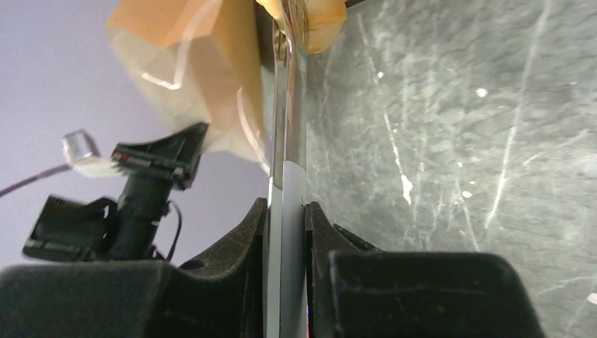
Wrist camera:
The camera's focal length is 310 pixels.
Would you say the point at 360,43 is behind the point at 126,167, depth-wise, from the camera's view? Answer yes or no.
no
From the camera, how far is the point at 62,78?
64.3 centimeters, roughly.
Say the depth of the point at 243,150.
46.0 centimeters.
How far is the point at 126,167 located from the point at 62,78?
42.9 centimeters
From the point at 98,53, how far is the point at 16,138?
approx 24.1 centimeters
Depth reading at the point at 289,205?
11.8 centimeters.
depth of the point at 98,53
Depth: 66.4 centimeters.
